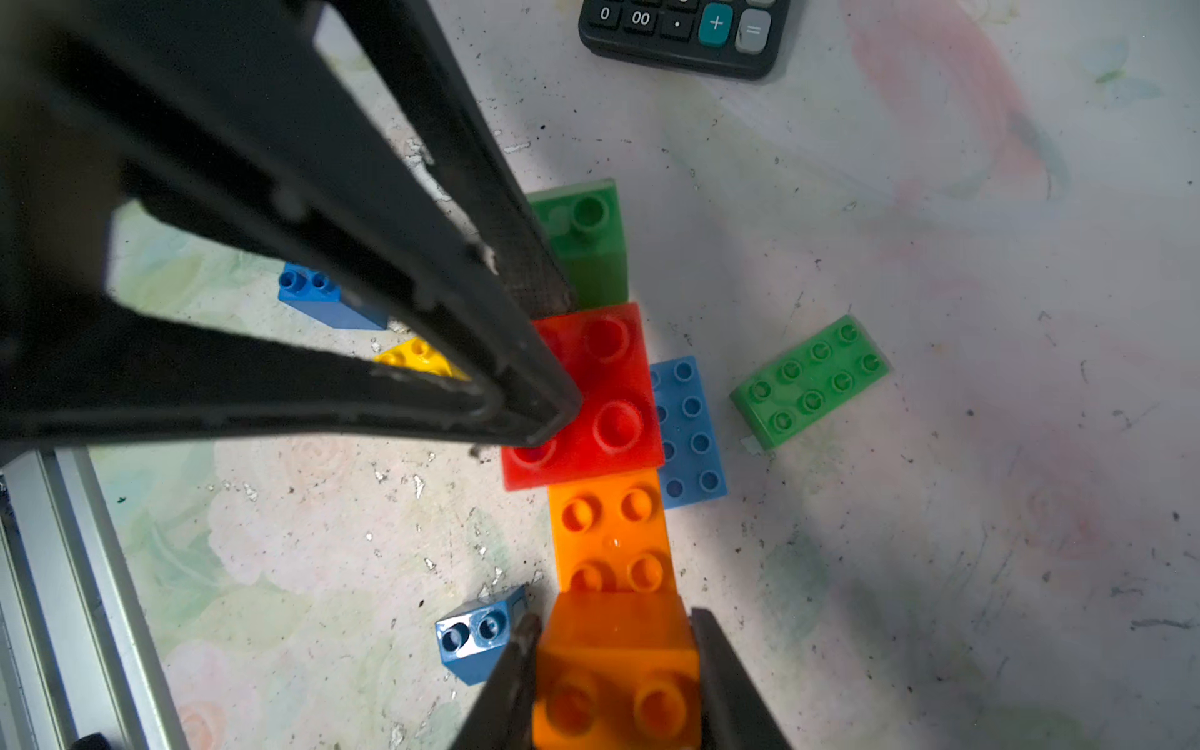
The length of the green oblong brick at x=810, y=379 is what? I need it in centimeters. 7.0 cm
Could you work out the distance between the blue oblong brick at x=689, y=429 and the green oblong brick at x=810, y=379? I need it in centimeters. 6.2 cm
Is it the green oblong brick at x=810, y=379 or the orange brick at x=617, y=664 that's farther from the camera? the green oblong brick
